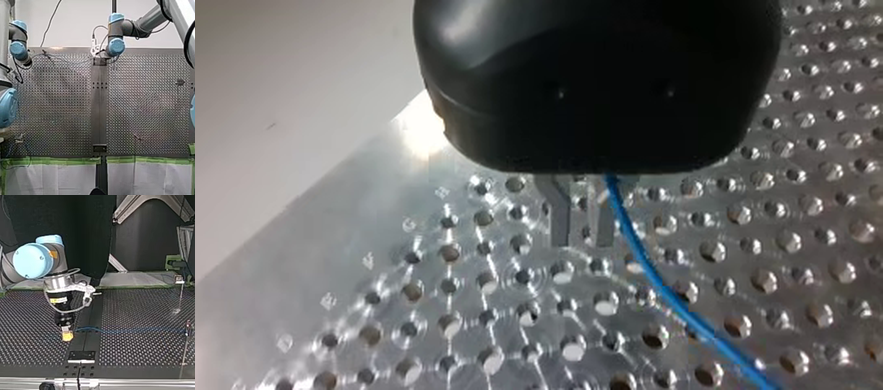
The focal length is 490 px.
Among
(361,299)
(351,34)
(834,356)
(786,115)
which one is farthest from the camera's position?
(351,34)

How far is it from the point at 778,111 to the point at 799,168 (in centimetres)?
3.1

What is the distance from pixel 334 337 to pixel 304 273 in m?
0.031

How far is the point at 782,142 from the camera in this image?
0.689 ft

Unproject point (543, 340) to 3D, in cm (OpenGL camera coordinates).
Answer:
(-0.1, -4.6, -17.3)

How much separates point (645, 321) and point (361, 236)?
11.6cm

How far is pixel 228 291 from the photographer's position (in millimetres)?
191

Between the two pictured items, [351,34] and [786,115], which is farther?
[351,34]

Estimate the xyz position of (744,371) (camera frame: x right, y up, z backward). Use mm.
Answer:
(65, -53, -162)

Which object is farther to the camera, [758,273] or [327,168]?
[327,168]

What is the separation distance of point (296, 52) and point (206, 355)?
0.171 m

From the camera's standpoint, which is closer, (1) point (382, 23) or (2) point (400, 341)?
(2) point (400, 341)

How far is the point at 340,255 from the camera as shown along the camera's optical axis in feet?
0.643

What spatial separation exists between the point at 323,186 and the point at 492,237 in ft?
0.266

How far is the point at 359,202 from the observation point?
0.210 m

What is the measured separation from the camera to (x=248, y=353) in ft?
0.581

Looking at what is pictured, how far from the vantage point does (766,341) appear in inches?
6.56

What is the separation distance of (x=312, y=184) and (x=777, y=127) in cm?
20.6

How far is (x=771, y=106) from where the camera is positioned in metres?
0.221

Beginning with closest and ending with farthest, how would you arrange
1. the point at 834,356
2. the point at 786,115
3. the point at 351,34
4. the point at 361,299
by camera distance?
the point at 834,356, the point at 361,299, the point at 786,115, the point at 351,34

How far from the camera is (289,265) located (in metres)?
0.195

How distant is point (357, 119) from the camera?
0.795ft

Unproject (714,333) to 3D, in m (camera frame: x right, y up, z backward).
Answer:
(0.058, -0.042, -0.169)
